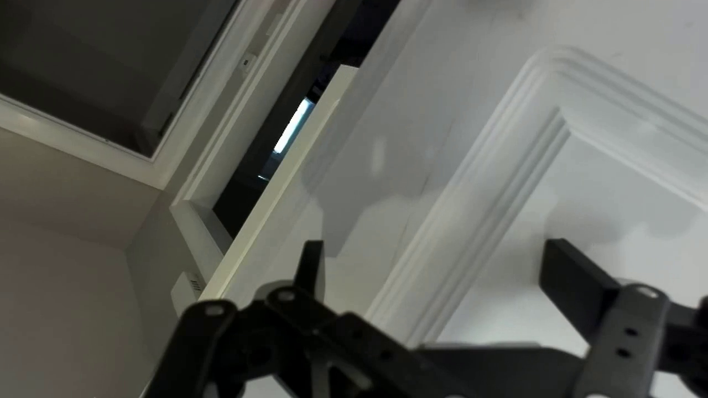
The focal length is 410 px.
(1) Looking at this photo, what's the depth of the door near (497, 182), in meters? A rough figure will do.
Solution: ~0.16 meters
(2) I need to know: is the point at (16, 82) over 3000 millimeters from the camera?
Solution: No
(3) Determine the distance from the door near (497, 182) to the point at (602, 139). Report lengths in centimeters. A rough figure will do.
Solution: ~4 centimeters
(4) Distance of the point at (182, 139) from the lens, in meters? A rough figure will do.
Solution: ~1.63 meters
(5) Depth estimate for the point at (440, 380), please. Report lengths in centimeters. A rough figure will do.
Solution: ~7 centimeters
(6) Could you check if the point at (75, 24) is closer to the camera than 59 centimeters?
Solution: No
